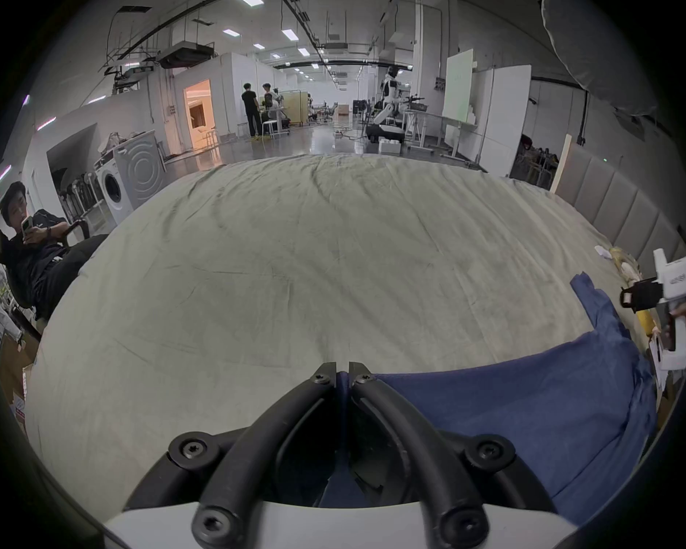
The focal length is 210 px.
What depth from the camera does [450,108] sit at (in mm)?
2644

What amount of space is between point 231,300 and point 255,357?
0.266 ft

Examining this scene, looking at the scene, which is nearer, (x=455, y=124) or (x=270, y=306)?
(x=270, y=306)

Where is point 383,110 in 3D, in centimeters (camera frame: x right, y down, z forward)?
(71.5, -289.8, 288.0)

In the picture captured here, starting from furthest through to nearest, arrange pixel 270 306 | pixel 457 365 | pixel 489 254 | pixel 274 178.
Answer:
pixel 274 178 > pixel 489 254 > pixel 270 306 > pixel 457 365

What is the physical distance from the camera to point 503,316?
0.20m

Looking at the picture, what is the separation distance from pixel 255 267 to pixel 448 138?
525.0 cm

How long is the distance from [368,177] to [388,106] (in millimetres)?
3597

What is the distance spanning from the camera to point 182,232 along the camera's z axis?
0.33 meters

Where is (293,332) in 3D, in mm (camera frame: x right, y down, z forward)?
(-48, 56, 194)

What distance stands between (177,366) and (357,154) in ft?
2.61

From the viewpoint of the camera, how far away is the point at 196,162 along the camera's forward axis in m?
3.32

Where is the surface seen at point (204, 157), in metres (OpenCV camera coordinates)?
(-3.199, -2.728, 3.611)

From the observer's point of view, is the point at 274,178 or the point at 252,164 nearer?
the point at 274,178

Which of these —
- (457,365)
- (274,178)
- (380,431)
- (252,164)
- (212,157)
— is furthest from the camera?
(212,157)

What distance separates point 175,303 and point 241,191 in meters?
0.34

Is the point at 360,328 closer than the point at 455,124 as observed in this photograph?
Yes

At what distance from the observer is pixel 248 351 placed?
0.18 metres

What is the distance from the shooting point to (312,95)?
5171 millimetres

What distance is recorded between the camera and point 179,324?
0.619 feet

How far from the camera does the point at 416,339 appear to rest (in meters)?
0.19

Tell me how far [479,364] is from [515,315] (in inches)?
4.00

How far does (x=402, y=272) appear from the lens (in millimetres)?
255
